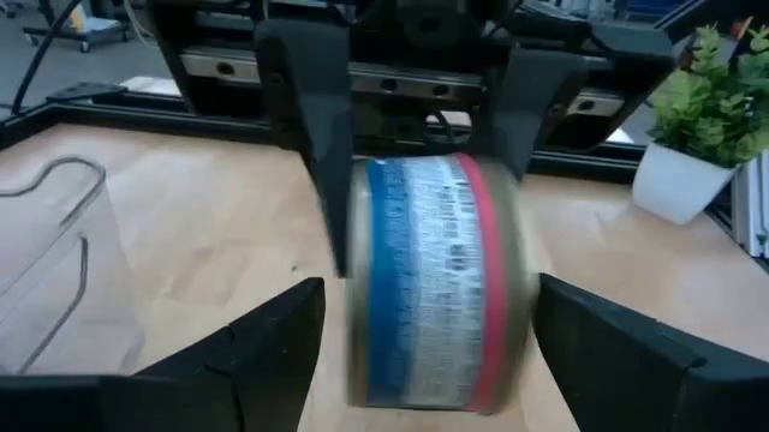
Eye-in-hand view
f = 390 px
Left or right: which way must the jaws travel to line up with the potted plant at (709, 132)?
Right
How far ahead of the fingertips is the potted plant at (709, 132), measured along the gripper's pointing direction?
22.7 centimeters
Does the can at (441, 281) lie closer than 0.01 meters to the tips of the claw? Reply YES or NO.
NO
